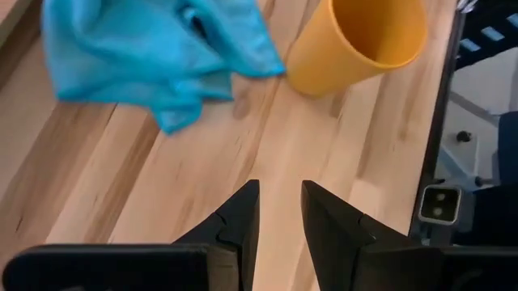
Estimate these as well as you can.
left or right from the gripper to the cup located at (362, 37):
right
the cup located at (362, 37) depth along approach from the jaw tips (centimetres):
20.1
in-hand camera vertical offset from the tool axis to the cup located at (362, 37) (centimetres):
up: 7.1
